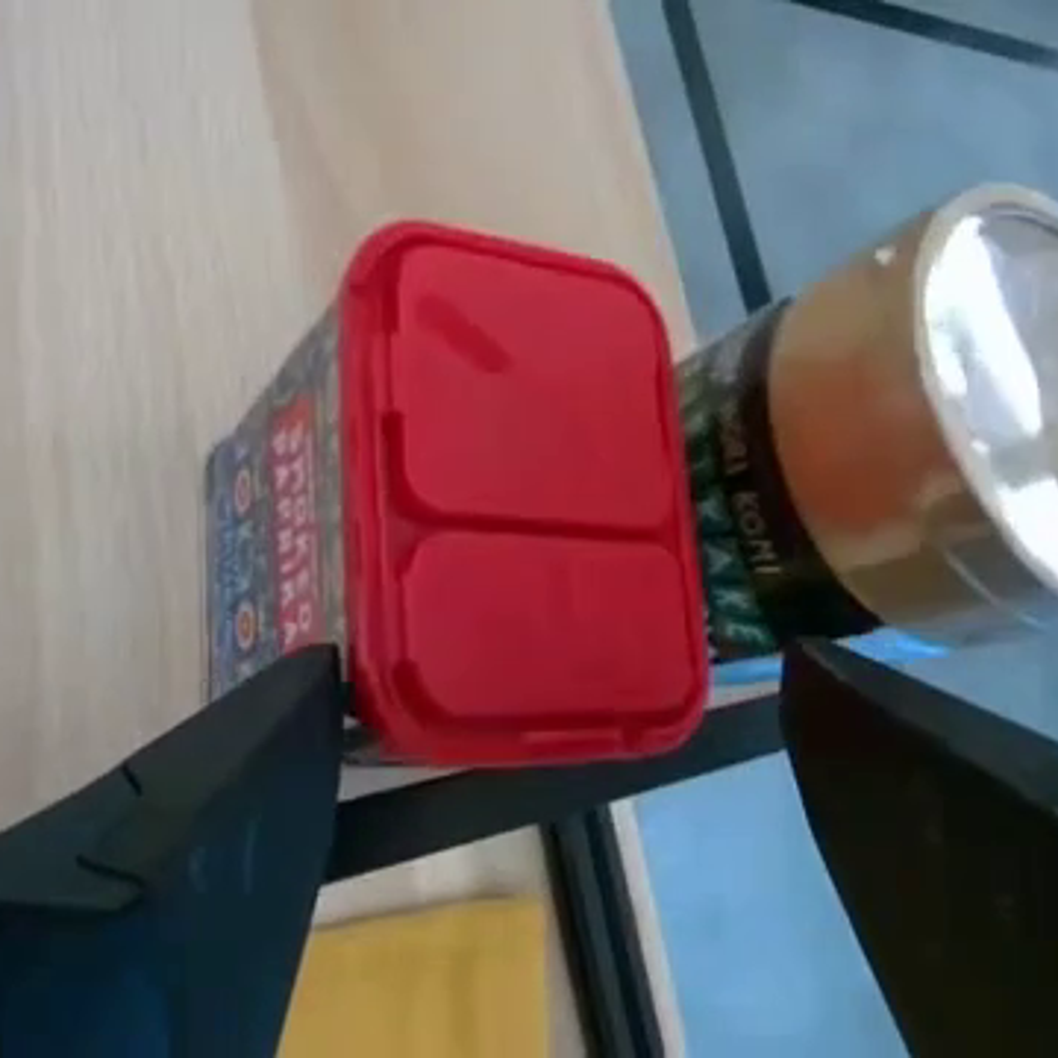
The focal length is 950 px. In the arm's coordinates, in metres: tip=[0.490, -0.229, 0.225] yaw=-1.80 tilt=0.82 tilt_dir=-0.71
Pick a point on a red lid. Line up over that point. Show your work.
Red lid: at (527, 659)
Where the gripper would land: (562, 684)
Error right in the picture: about -0.007 m
Error up in the picture: about 0.002 m
Picture right, in the arm's axes = (cos(yaw), sin(yaw)) = (cos(-1.80), sin(-1.80)) = (-0.227, -0.974)
Picture up, in the arm's axes = (-sin(yaw), cos(yaw)) = (0.974, -0.227)
Move = error right * picture right + error up * picture up = -0.007 * (-0.227, -0.974) + 0.002 * (0.974, -0.227) = (0.004, 0.006) m
Target = tip + move = (0.490, -0.229) + (0.004, 0.006) = (0.494, -0.223) m
Distance to move = sqrt(0.004^2 + 0.006^2) = 0.007 m
Lined up before moving (within 0.02 m)? 0.007 < 0.02, so yes
